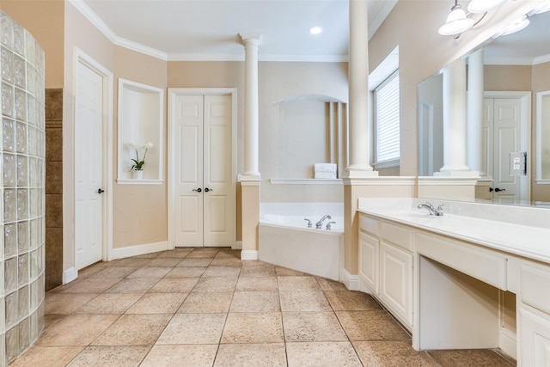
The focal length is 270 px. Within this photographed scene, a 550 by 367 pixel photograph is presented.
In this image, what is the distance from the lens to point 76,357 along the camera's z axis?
149 cm

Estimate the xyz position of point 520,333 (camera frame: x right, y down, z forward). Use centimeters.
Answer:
(84, 52, 92)

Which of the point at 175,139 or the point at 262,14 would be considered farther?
the point at 175,139

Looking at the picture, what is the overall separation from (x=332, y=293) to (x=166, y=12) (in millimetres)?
3383

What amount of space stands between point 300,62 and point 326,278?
3003 mm

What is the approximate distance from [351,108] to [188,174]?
8.23ft

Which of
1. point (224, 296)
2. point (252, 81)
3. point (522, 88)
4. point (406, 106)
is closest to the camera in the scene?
point (522, 88)

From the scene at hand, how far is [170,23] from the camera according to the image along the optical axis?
3180mm

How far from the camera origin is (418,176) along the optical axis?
234 centimetres

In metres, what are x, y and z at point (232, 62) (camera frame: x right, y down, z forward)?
(-0.62, -1.77, 3.92)

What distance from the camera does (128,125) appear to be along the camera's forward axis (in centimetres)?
371

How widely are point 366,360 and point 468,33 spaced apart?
216 cm

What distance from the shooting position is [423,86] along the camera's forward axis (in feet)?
7.54

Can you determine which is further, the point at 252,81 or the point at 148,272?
the point at 252,81

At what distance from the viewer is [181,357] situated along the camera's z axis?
4.83ft

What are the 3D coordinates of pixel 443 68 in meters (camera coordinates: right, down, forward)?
(1.27, -0.87, 2.03)

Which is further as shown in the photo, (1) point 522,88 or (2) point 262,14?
(2) point 262,14

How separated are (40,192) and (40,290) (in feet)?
2.01

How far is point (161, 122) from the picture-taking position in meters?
3.83

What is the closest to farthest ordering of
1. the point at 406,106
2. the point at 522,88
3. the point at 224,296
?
the point at 522,88 < the point at 224,296 < the point at 406,106

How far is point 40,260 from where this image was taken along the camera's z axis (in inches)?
66.2

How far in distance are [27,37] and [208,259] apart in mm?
2615

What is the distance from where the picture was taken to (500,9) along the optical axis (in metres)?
1.57
